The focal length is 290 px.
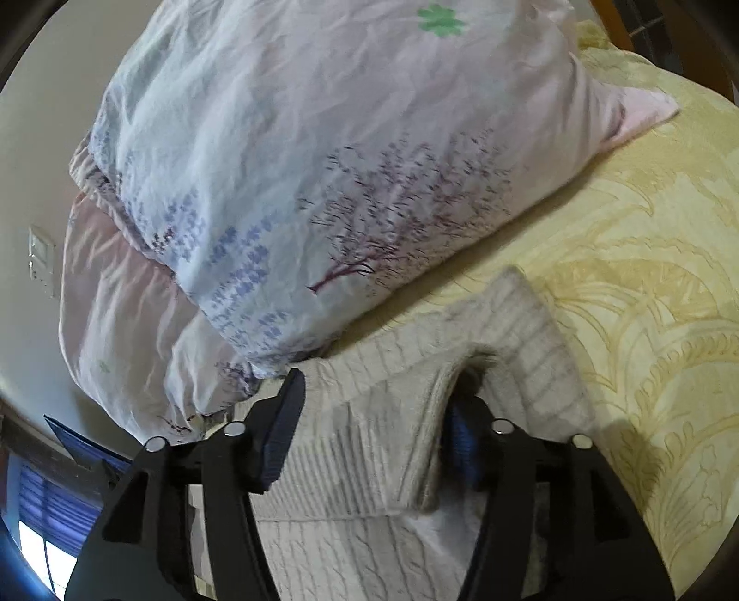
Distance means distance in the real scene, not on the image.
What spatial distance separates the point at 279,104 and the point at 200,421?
1.418ft

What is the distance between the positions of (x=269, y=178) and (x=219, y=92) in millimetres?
67

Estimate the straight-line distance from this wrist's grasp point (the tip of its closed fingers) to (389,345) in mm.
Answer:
57

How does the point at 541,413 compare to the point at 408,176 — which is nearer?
the point at 541,413

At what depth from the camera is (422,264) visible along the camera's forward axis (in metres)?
0.178

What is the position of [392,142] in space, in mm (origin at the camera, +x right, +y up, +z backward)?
(11, 77, -124)

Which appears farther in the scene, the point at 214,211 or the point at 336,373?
the point at 336,373

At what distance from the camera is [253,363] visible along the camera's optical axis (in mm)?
258

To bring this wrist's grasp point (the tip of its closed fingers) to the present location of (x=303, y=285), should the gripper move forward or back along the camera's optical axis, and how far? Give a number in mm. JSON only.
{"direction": "forward", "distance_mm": 54}

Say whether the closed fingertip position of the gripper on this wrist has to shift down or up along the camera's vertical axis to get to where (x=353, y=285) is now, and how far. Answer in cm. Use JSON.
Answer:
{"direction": "up", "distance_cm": 4.6}

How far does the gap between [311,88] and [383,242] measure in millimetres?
94

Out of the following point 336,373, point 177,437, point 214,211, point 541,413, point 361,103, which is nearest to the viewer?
point 541,413

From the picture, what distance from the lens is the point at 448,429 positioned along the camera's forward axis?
0.299 feet

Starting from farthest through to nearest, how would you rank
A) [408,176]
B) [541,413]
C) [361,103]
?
1. [408,176]
2. [361,103]
3. [541,413]

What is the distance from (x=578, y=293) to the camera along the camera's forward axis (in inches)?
4.64

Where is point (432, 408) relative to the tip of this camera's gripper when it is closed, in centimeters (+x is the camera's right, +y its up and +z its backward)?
(2.1, -0.2, 3.6)

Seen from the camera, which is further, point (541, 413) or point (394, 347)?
point (394, 347)

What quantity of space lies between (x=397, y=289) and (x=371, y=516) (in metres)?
0.161

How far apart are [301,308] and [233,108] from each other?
13.9 centimetres

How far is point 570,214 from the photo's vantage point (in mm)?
137

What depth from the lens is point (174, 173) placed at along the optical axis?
6.06 inches

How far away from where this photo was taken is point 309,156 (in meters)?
0.131

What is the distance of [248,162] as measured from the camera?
0.443ft

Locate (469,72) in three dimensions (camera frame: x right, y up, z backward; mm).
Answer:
(48, 110, -98)

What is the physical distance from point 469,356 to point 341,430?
0.105 m

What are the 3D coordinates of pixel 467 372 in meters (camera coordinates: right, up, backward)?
(0.041, -0.030, -0.111)

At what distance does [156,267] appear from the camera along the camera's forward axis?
0.814 feet
